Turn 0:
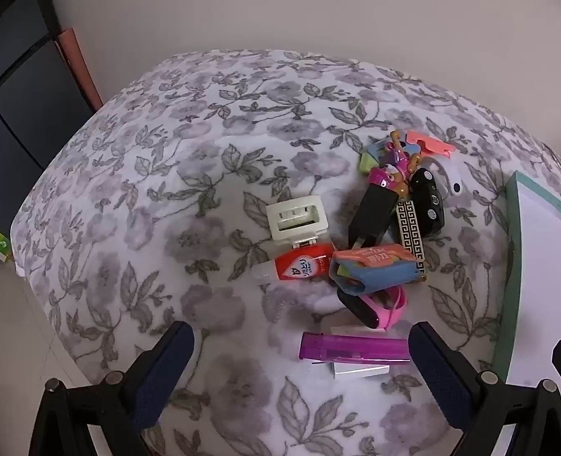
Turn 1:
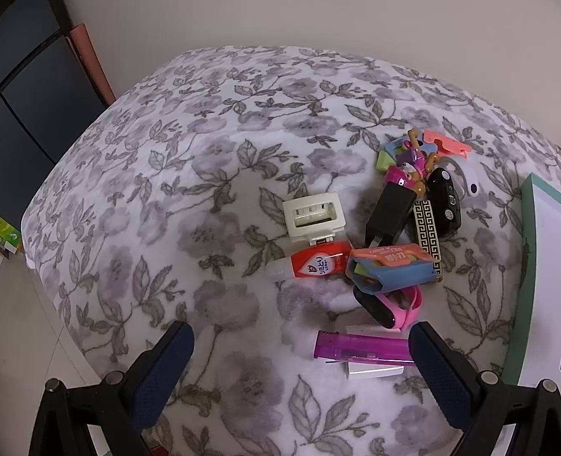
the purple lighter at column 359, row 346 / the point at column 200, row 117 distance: 38.9 centimeters
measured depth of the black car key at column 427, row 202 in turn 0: 21.4 centimeters
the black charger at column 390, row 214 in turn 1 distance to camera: 19.6 centimeters
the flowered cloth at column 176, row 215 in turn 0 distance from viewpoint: 27.3 centimeters
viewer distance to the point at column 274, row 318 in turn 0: 20.5 centimeters
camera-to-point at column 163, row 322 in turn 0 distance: 21.2 centimeters
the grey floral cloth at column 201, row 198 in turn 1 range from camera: 28.2 centimeters
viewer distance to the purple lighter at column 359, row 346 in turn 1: 15.1 centimeters
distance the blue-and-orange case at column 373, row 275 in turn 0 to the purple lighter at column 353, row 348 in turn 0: 5.3 centimeters
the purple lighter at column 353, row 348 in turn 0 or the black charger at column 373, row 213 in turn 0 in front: the purple lighter
